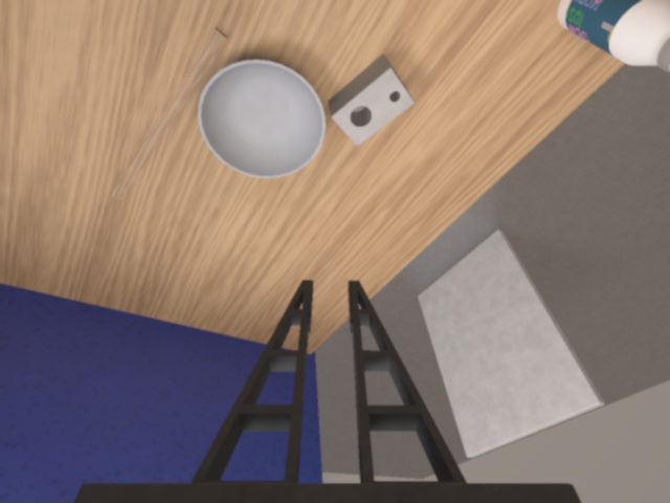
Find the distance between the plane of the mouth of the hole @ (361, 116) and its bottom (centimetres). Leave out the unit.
4
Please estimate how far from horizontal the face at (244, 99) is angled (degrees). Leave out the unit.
0
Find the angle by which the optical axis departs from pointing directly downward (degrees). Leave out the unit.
46
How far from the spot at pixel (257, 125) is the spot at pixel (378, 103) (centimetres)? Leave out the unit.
14
